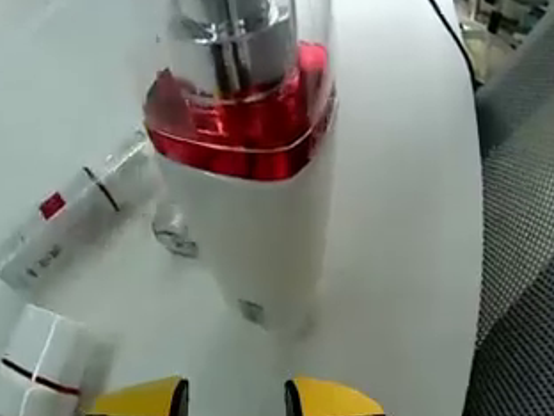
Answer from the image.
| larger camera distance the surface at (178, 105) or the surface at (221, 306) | The surface at (221, 306) |
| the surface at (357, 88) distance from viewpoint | 10.6 inches |
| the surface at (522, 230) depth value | 7.3 inches |
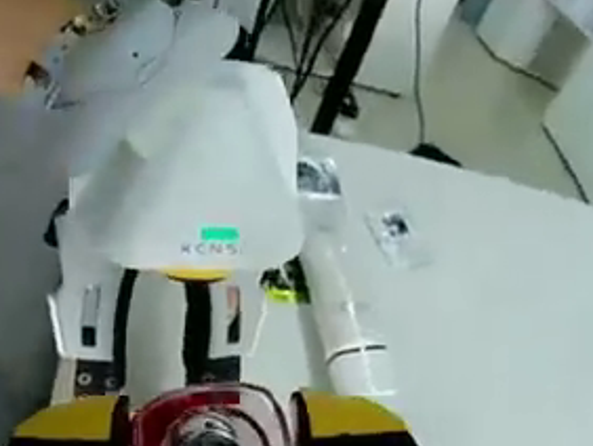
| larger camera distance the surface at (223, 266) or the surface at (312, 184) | The surface at (312, 184) |
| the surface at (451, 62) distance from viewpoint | 109.0 inches |
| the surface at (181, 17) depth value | 3.8 inches |
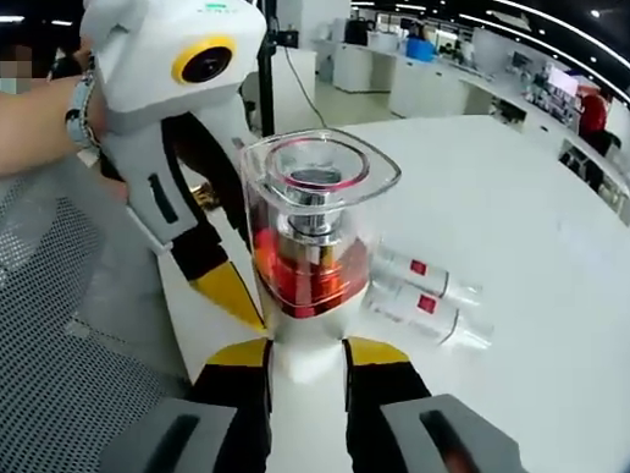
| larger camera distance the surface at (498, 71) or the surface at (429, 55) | The surface at (498, 71) |
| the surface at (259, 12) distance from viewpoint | 2.9 inches |
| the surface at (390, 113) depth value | 106.5 inches |
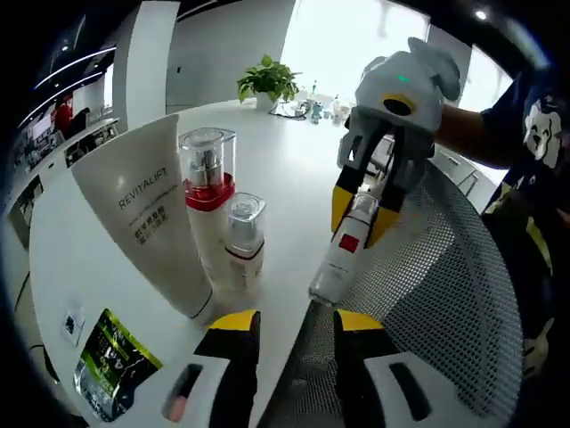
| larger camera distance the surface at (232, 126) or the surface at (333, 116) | The surface at (333, 116) |
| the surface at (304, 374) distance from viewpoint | 5.7 inches |
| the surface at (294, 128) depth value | 29.4 inches |
